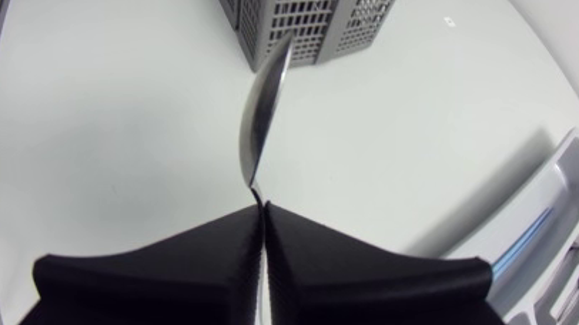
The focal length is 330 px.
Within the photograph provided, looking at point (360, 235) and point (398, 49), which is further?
point (398, 49)

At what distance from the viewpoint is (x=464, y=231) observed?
0.28 metres

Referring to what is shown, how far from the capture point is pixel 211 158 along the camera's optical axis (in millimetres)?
267

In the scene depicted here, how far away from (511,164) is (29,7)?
65.1 cm

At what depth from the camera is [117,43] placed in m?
0.29

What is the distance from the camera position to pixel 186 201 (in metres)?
0.25

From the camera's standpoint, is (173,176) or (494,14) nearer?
(173,176)

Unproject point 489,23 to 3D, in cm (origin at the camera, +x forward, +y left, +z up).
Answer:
(43.7, -34.6, 22.3)

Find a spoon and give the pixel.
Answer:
[264, 121]

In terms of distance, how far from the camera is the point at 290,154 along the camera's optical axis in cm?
28.2

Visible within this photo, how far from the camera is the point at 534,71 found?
415 mm

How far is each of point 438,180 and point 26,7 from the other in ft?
1.79

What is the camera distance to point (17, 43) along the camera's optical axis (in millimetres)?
270

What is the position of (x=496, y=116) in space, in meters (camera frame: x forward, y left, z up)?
(0.351, -0.267, 0.051)

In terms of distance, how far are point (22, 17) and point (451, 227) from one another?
1.842 ft

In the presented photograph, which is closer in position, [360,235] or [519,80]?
[360,235]

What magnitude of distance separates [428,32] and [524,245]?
29.8 centimetres

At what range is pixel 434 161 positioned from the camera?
30.6 cm
